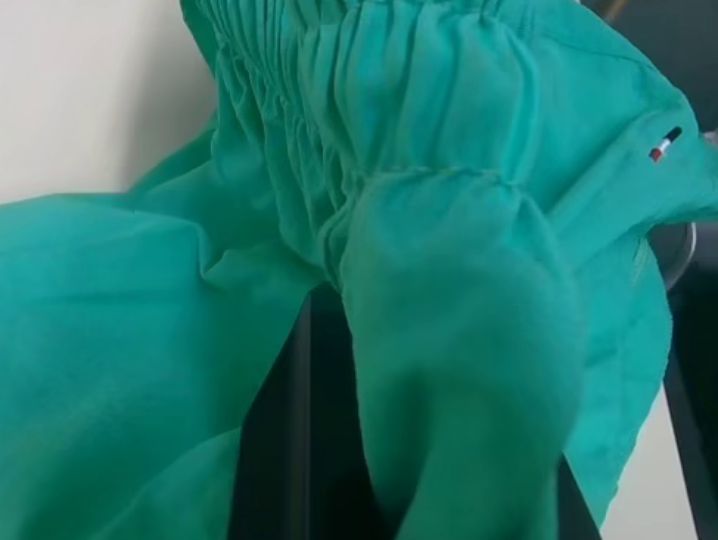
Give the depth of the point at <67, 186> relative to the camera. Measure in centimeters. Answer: 19.9 cm
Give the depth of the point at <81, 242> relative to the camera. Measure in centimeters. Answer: 16.2 cm
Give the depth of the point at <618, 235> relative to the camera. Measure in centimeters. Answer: 9.5 cm
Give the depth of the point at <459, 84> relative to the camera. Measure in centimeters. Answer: 6.7 cm
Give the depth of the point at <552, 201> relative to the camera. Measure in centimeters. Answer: 8.8 cm
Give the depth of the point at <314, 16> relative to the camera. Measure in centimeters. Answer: 7.6 cm
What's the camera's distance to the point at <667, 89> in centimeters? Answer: 10.0 cm
